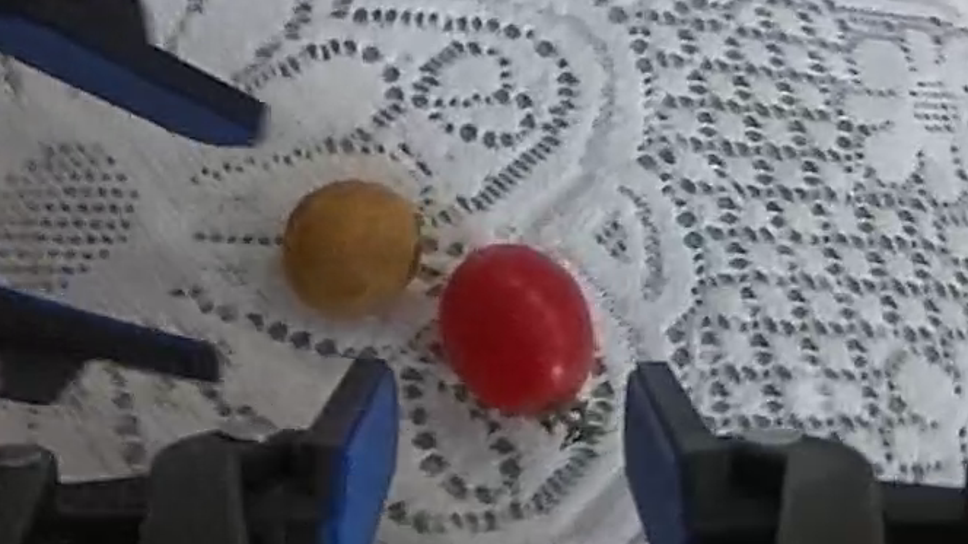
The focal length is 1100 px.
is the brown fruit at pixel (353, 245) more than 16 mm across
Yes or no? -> Yes
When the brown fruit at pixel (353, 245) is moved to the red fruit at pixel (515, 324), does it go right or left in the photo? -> Right
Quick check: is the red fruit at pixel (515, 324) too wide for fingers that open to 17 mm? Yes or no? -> Yes
